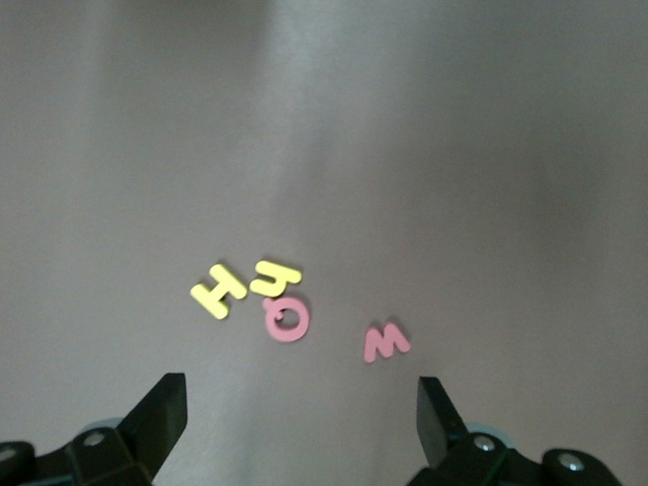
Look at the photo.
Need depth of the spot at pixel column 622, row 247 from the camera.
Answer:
31.1 centimetres
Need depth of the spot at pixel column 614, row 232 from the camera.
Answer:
31.0 centimetres
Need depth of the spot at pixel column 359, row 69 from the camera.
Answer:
29.6 centimetres
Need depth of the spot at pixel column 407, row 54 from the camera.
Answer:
29.8 centimetres
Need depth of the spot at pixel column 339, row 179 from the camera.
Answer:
29.8 centimetres
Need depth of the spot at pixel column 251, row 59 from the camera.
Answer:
29.2 centimetres
